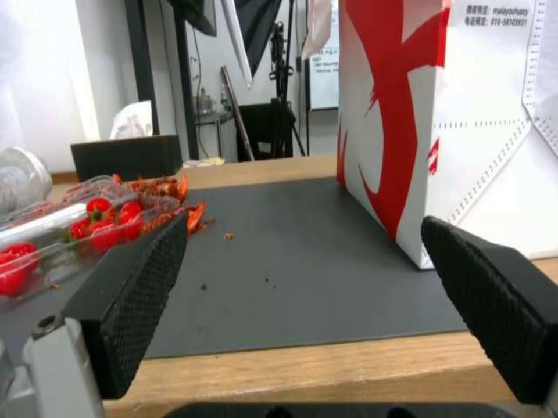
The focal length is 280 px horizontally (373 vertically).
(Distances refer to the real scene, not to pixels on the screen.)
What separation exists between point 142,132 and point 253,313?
0.625 m

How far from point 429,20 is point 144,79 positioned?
899 millimetres

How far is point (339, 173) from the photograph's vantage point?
1.628 ft

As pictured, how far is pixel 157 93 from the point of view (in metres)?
1.042

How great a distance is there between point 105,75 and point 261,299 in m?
0.838

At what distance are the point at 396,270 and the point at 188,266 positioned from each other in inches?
8.48

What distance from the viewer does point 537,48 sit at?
226 mm

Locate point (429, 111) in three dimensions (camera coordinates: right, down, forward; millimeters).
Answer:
(121, -60, 228)

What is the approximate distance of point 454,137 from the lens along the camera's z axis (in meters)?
0.232

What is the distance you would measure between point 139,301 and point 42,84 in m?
0.872

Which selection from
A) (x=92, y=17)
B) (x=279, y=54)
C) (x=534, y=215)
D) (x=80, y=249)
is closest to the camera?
(x=534, y=215)

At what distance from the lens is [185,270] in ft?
0.995

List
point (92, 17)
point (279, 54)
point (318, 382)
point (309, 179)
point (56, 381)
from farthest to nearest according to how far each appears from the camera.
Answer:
1. point (279, 54)
2. point (92, 17)
3. point (309, 179)
4. point (318, 382)
5. point (56, 381)

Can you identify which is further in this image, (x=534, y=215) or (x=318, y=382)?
(x=534, y=215)

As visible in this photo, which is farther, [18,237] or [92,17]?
[92,17]

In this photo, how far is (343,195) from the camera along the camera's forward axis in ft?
1.534

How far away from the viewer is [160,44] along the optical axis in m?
1.075

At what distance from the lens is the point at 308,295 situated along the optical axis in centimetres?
24.9

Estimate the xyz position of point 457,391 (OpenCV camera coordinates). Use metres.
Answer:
(0.113, 0.088, 0.179)

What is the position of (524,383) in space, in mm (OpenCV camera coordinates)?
(65, 35, 75)

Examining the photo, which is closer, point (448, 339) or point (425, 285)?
point (448, 339)

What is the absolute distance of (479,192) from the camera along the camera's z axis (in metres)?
0.245

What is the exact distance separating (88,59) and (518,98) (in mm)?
916
